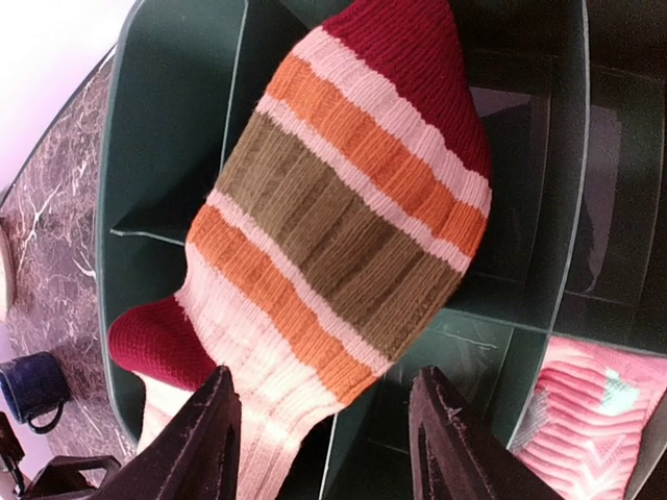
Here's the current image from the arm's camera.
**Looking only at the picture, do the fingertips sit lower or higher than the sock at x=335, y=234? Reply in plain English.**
The fingertips are lower in the picture.

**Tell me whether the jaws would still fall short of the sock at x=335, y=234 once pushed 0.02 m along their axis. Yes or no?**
Yes.

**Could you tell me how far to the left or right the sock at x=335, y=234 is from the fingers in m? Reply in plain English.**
It's 0.002 m right.

